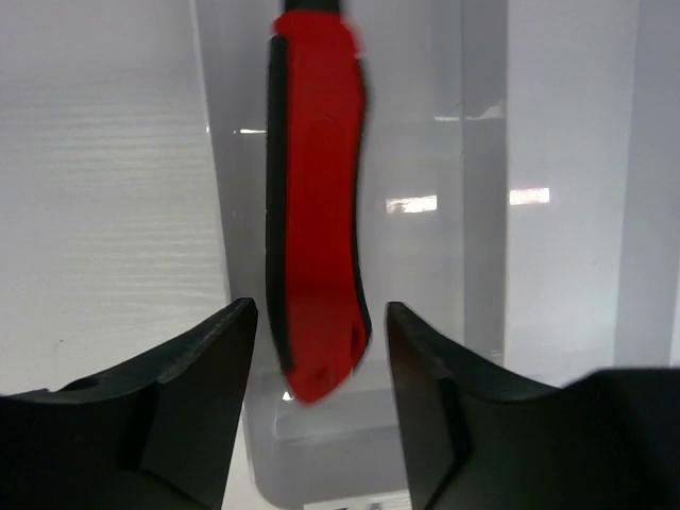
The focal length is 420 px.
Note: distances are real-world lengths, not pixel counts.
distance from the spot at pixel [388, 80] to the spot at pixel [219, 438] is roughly 143 millimeters
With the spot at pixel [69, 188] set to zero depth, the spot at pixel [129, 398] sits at -105 millimeters.
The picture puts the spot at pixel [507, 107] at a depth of 174 millimeters.
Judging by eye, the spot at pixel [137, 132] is 165 millimeters from the camera.
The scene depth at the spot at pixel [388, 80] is 167 millimeters.
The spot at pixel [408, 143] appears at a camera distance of 174 millimeters.
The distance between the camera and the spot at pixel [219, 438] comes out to 107 millimeters.
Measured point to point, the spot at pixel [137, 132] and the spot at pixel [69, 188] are 36 millimeters apart.
